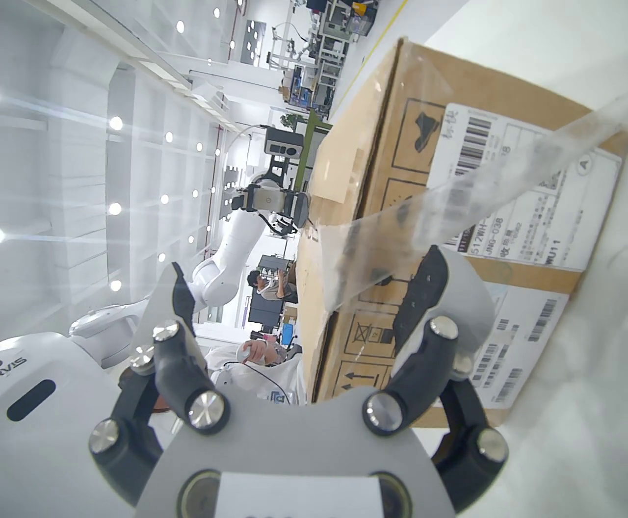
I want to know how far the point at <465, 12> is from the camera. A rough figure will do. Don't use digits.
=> eleven inches
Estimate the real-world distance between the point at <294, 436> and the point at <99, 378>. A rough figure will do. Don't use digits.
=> twenty inches
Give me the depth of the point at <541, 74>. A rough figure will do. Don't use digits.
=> seven inches
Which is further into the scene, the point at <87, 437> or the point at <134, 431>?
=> the point at <87, 437>
